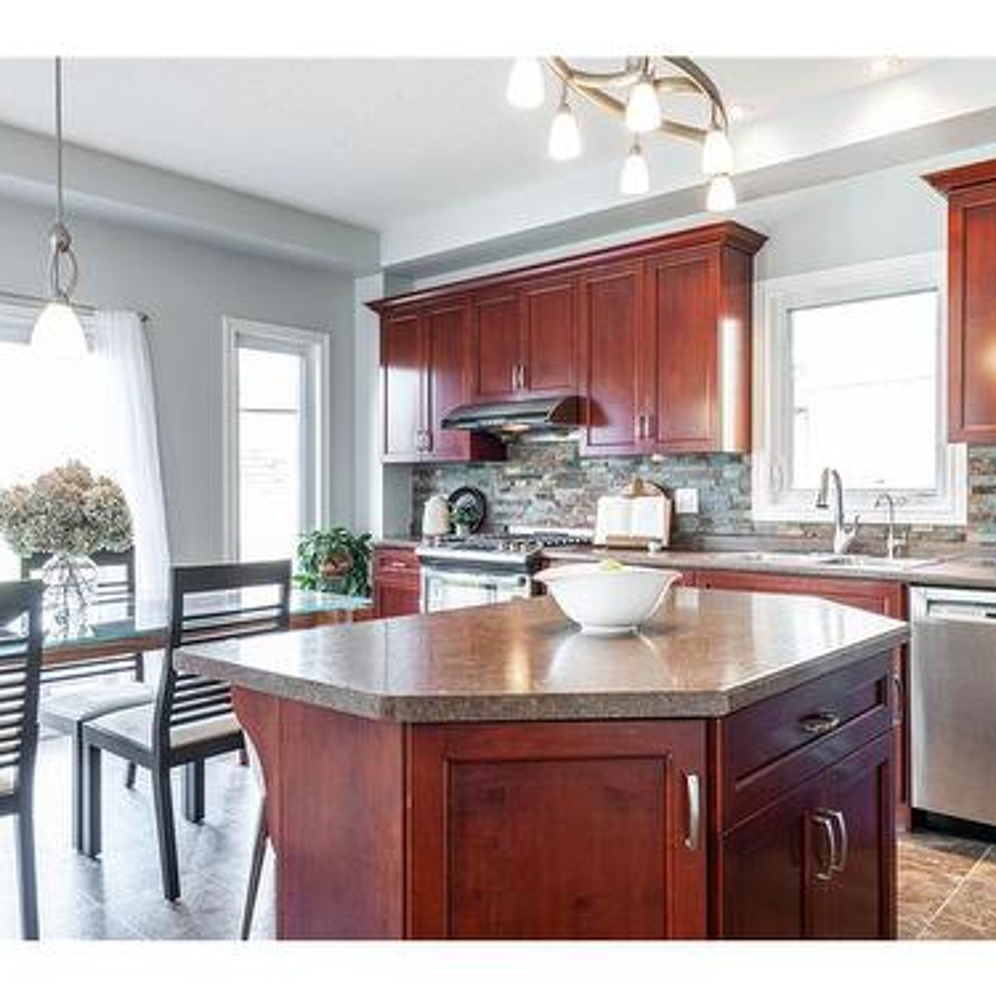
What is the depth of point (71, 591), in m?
2.924
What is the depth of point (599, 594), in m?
1.866
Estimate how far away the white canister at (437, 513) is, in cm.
548.0
